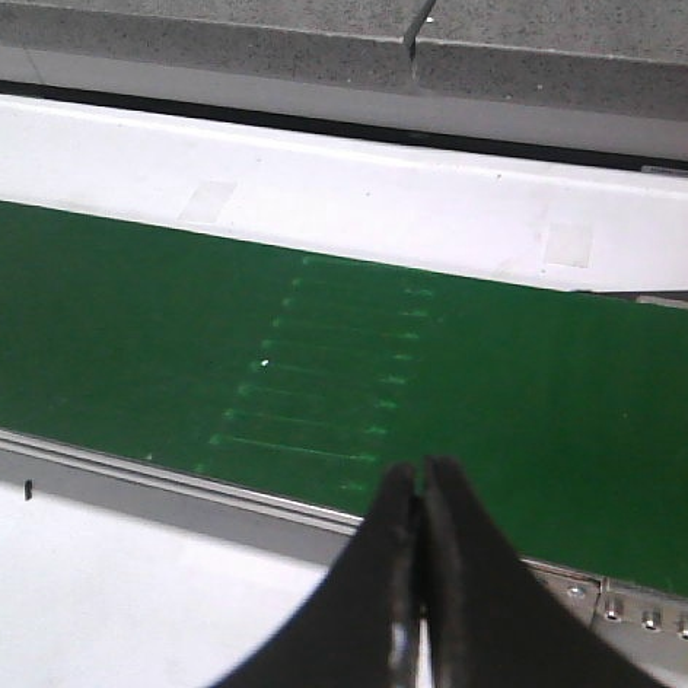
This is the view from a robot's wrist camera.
> Do we move right or left to line up with the green conveyor belt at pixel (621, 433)?
right
